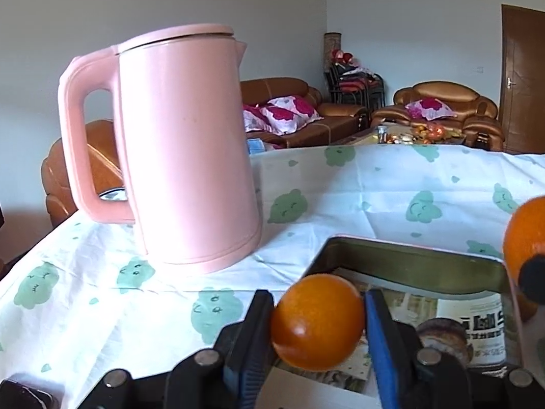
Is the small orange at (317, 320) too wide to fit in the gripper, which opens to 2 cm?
yes
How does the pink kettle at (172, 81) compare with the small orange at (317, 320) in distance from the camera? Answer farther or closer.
farther
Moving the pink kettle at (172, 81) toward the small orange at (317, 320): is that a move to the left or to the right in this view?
right
